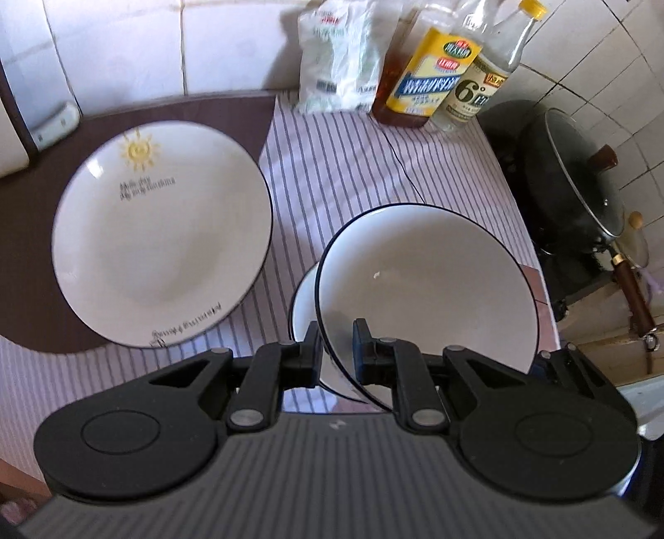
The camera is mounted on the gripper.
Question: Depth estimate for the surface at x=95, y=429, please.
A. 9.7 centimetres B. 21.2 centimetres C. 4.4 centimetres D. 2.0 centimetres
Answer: C

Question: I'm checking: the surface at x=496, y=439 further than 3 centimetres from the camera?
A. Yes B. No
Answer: A

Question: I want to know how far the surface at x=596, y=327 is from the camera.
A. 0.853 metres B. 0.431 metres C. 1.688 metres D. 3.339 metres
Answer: A

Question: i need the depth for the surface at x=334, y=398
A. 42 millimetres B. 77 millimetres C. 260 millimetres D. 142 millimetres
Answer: C

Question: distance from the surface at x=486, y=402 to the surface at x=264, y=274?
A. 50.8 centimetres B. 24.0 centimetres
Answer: B

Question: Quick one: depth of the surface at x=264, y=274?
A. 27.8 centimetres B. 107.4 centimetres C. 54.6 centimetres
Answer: A

